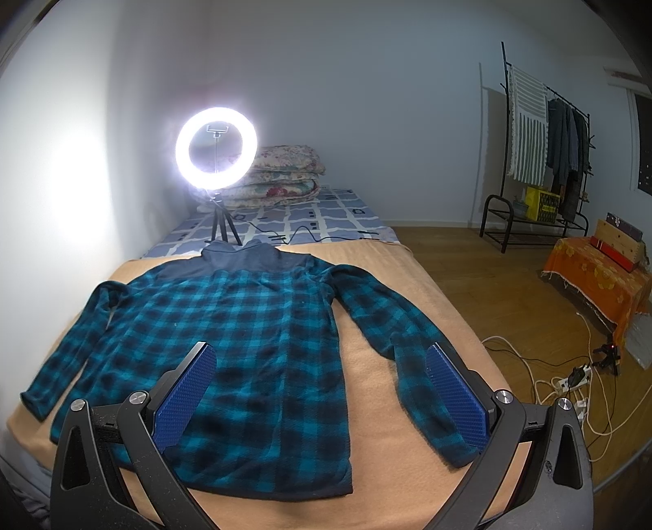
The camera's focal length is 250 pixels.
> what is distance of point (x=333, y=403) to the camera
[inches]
Depth: 11.5 in.
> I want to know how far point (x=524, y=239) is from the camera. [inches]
The camera is 70.2 in from point (x=524, y=239).
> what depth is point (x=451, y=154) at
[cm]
Its depth is about 157.9 cm.
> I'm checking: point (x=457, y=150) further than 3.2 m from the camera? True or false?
False
